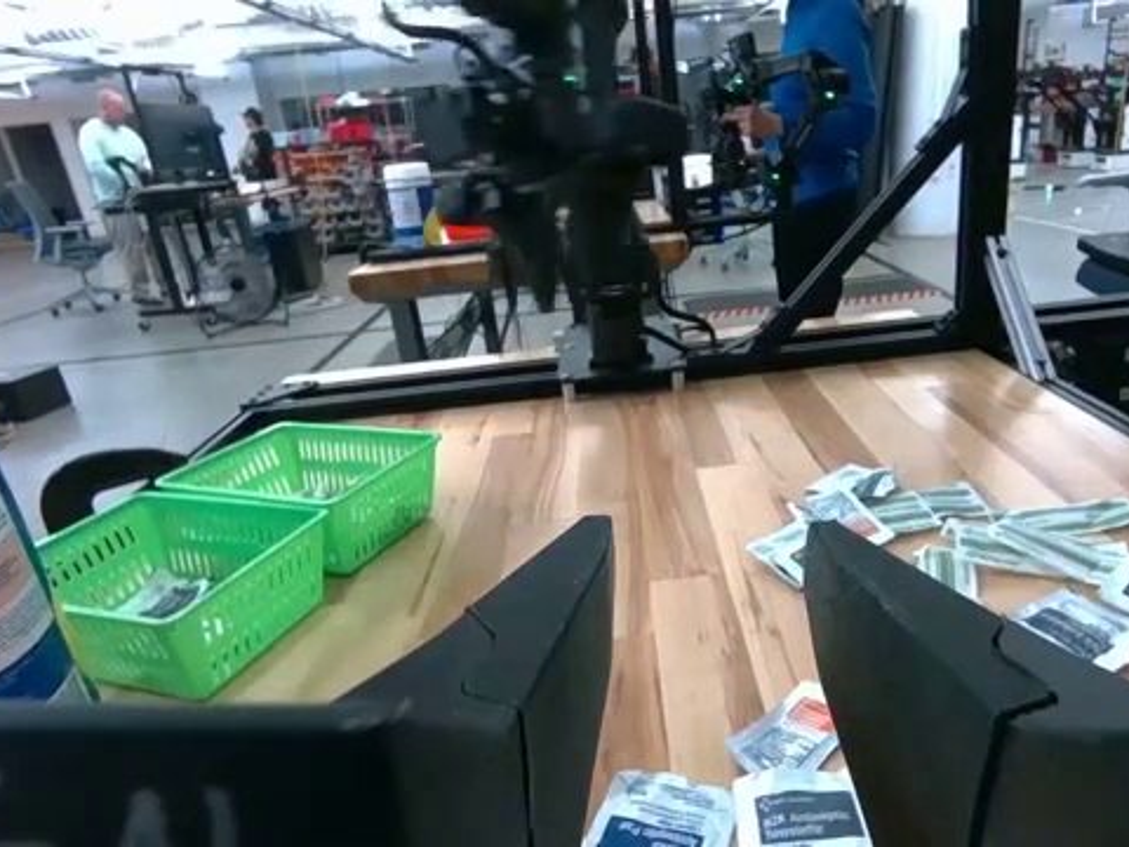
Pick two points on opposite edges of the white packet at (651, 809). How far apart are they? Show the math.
Physical size: about 5.1 cm
Opposite edges: (600, 809), (732, 809)
Apparent size = 732 - 600 = 132 px
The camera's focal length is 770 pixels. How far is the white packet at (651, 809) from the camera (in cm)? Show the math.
Depth = focal length * physical size / apparent size = 770 * 5.1 / 132 = 29.7 cm
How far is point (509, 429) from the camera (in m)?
0.692
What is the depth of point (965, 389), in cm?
67.8
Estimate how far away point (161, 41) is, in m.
4.340
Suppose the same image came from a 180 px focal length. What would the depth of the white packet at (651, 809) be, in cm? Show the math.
Depth = focal length * physical size / apparent size = 180 * 5.1 / 132 = 7.0 cm
